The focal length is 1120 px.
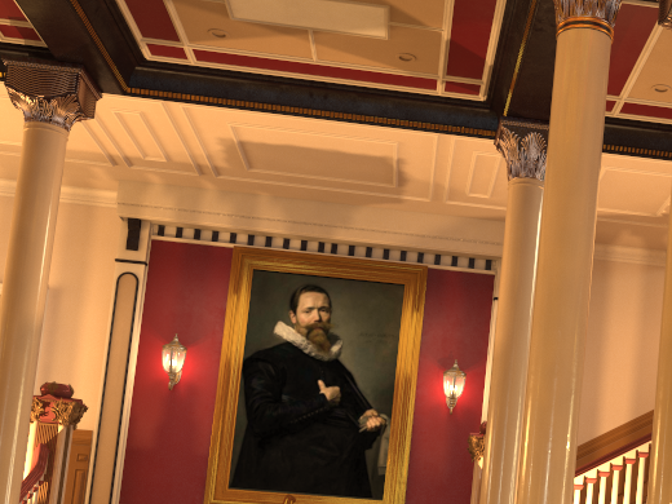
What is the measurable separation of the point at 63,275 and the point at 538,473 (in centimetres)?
1029

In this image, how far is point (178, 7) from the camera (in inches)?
393

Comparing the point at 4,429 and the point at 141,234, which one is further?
the point at 141,234

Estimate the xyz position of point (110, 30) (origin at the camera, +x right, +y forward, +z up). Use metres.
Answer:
(-1.85, 10.40, 1.80)

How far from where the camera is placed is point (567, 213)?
22.9 ft

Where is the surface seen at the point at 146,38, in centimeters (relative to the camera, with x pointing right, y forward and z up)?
(-160, 1068, 179)

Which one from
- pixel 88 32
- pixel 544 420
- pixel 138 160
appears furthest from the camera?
pixel 138 160

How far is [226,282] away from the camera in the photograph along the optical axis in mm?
15345

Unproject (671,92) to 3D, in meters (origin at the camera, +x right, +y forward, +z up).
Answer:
(2.97, 10.09, 1.45)

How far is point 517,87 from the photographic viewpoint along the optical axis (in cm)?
972

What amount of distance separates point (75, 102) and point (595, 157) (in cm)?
528

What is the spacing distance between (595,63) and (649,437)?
512 centimetres

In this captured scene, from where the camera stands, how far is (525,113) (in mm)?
10236

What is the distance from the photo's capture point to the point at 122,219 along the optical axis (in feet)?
50.6

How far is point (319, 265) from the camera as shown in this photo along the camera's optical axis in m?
15.3

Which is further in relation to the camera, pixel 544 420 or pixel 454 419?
pixel 454 419

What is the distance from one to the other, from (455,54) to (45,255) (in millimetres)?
3920

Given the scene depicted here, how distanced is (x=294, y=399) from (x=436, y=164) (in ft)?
12.4

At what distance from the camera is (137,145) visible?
13.9 m

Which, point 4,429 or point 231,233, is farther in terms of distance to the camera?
point 231,233

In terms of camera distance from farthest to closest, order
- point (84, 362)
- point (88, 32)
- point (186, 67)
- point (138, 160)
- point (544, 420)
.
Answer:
point (84, 362), point (138, 160), point (186, 67), point (88, 32), point (544, 420)

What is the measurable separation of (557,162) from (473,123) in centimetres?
391

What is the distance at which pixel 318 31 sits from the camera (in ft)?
32.9
